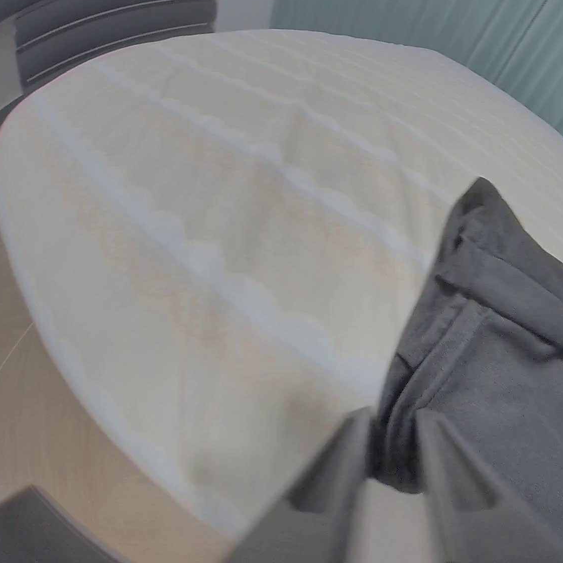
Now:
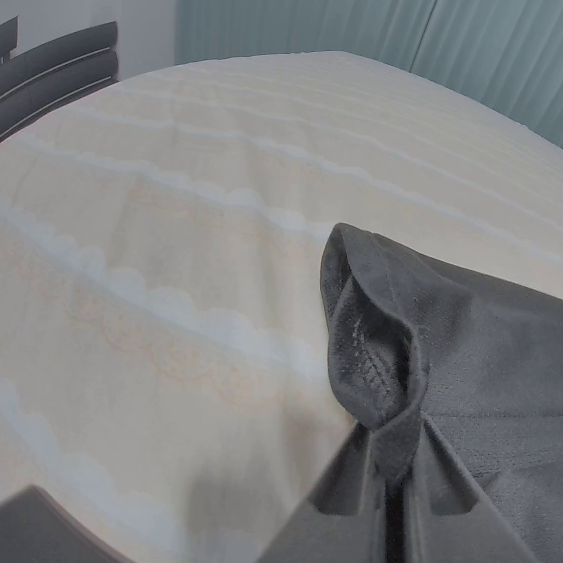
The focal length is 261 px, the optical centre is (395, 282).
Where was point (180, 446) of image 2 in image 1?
[345, 297]
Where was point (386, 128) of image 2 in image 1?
[481, 134]
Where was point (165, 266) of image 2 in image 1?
[335, 182]
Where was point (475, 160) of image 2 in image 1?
[547, 179]
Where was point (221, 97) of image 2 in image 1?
[348, 71]
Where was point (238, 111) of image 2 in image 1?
[366, 87]
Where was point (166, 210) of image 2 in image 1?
[329, 145]
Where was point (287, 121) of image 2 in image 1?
[407, 107]
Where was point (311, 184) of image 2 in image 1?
[432, 161]
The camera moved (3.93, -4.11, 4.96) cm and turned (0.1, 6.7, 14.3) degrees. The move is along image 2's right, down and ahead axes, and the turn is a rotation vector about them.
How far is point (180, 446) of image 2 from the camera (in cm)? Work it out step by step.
In image 1: (345, 297)
Lens distortion: too large to triangulate
Depth ≈ 6.3 cm
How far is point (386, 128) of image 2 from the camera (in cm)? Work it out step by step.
In image 1: (481, 134)
Lens distortion: too large to triangulate
Depth ≈ 29.4 cm
